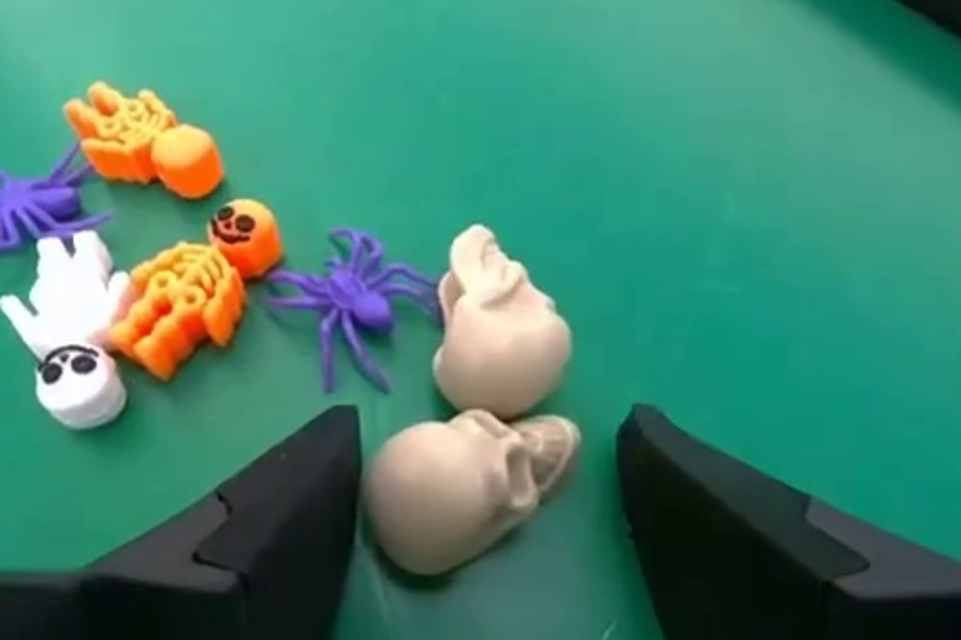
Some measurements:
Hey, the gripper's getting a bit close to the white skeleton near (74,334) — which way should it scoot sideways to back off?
right
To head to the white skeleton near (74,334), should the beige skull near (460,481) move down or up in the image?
up
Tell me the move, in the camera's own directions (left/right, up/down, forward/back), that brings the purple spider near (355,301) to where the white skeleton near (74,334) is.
1.8 inches to the left, 0.2 inches down, 0.3 inches back
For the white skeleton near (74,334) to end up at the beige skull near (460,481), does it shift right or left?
right
